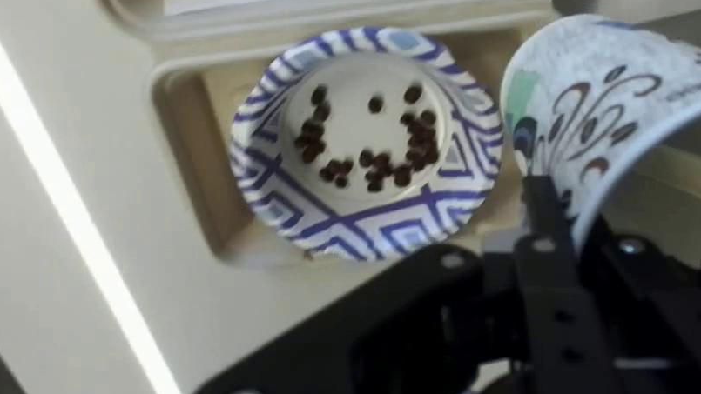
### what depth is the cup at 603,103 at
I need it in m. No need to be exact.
Roughly 0.15 meters.

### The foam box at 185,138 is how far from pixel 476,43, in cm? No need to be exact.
Roughly 17 centimeters.

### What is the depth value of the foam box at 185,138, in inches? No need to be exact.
Roughly 14 inches.

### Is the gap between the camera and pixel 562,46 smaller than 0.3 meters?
Yes.

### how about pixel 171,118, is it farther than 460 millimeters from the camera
No.

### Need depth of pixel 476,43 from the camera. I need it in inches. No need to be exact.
Roughly 14 inches.

